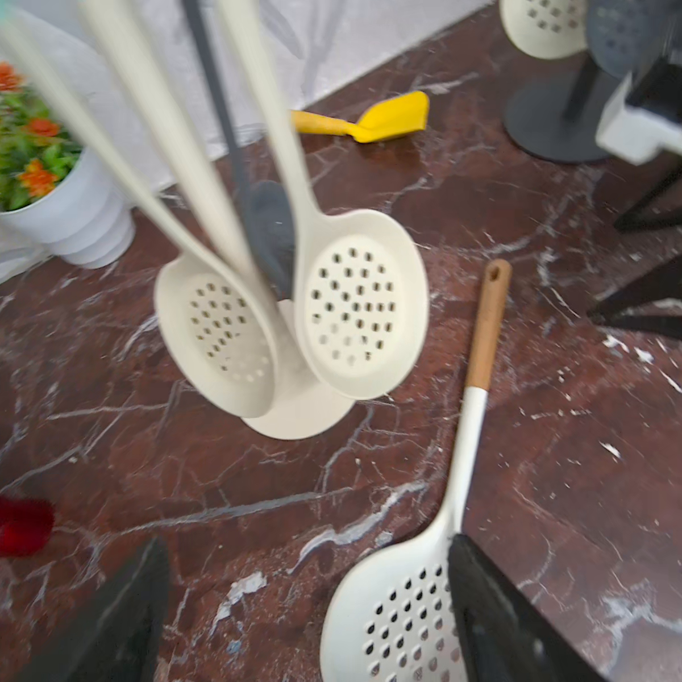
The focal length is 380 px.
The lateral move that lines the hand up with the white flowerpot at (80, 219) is 25 centimeters to the left.
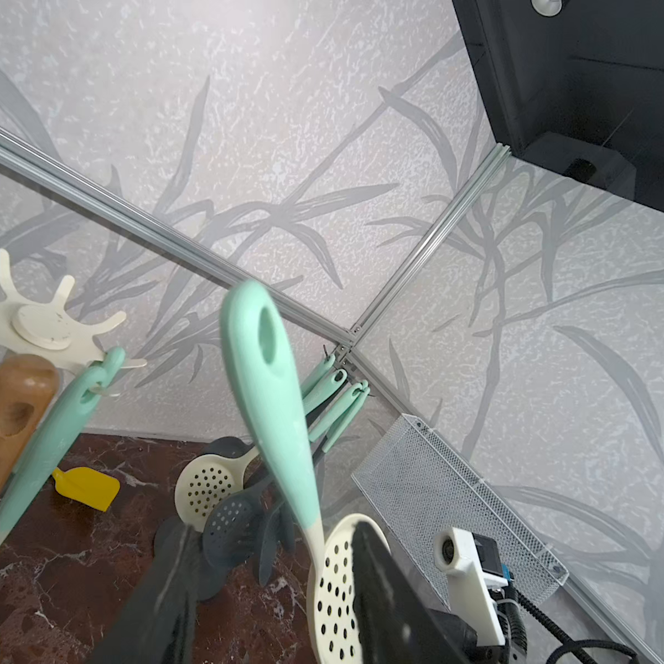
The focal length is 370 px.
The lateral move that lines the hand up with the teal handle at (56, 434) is 11 centimeters to the left.
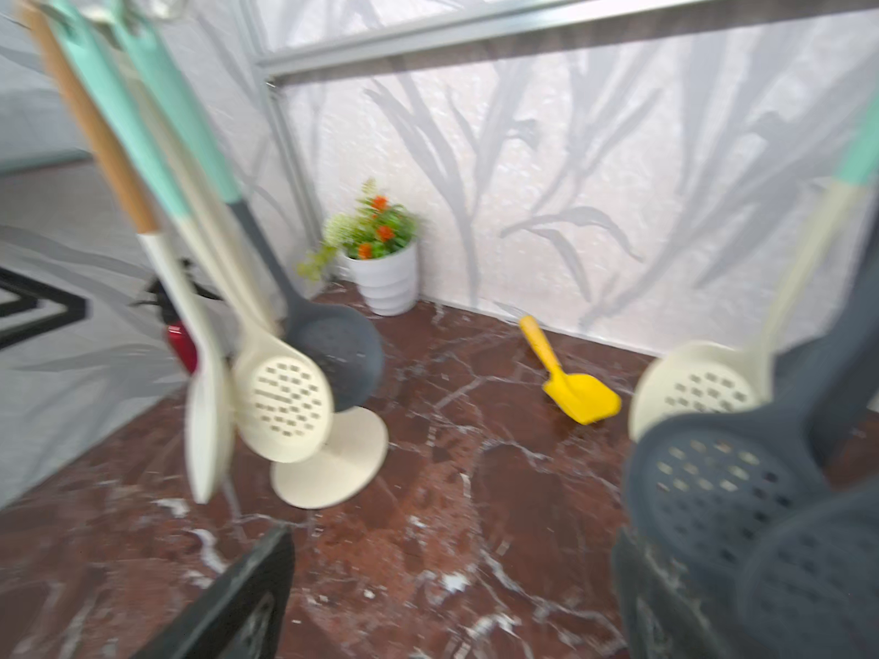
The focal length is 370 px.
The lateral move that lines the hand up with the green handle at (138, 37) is 18 centimeters to the left.
